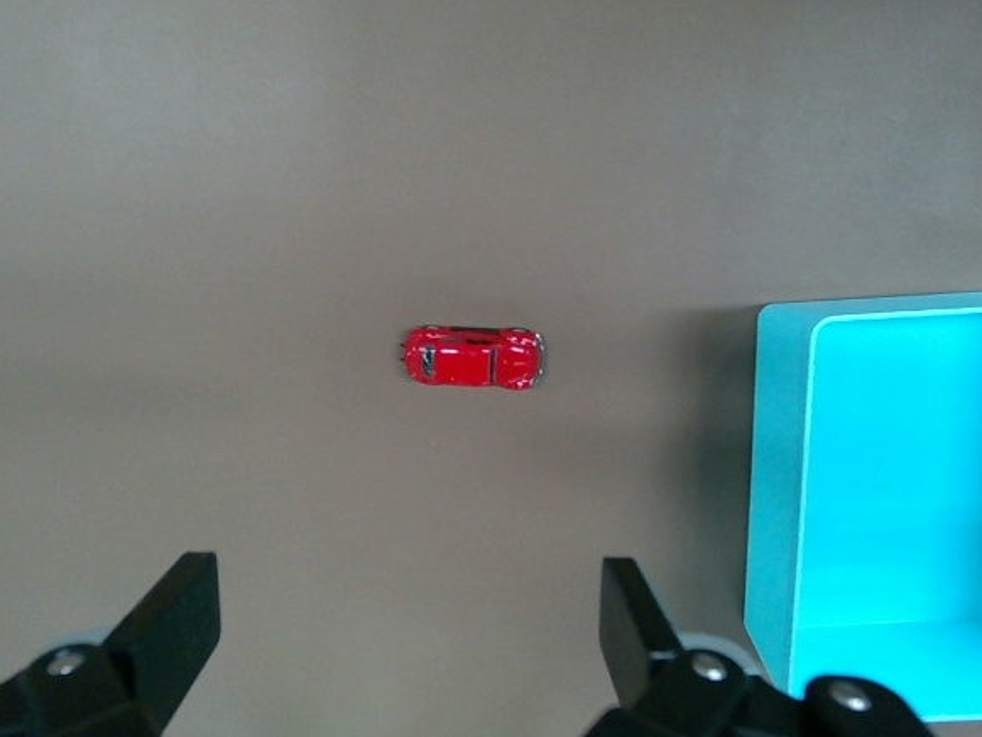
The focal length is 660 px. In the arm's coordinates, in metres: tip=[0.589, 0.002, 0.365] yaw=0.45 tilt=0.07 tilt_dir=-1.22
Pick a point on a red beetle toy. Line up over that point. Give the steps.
Red beetle toy: at (474, 357)
Spot straight below the gripper: (444, 322)
Error right in the image ≈ 0.024 m
Error up in the image ≈ -0.022 m
Image right, in the arm's axes = (cos(yaw), sin(yaw)) = (cos(0.45), sin(0.45)) = (0.900, 0.435)
Image up, in the arm's axes = (-sin(yaw), cos(yaw)) = (-0.435, 0.900)
Move = error right · image right + error up · image up = 0.024 · (0.900, 0.435) + (-0.022) · (-0.435, 0.900) = (0.031, -0.009) m
Target = tip + move = (0.589, 0.002) + (0.031, -0.009) = (0.620, -0.007) m
Distance to move = √(0.031² + (-0.009)²) = 0.032 m
Already lined up (within 0.02 m)? 0.032 ≥ 0.02, so no
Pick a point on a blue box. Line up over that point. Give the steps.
Blue box: at (778, 484)
Spot straight below the gripper: (444, 322)
Error right in the image ≈ 0.260 m
Error up in the image ≈ -0.123 m
Image right, in the arm's axes = (cos(yaw), sin(yaw)) = (cos(0.45), sin(0.45)) = (0.900, 0.435)
Image up, in the arm's axes = (-sin(yaw), cos(yaw)) = (-0.435, 0.900)
Move = error right · image right + error up · image up = 0.260 · (0.900, 0.435) + (-0.123) · (-0.435, 0.900) = (0.288, 0.002) m
Target = tip + move = (0.589, 0.002) + (0.288, 0.002) = (0.877, 0.004) m
Distance to move = √(0.288² + 0.002²) = 0.288 m
Already lined up (within 0.02 m)? 0.288 ≥ 0.02, so no
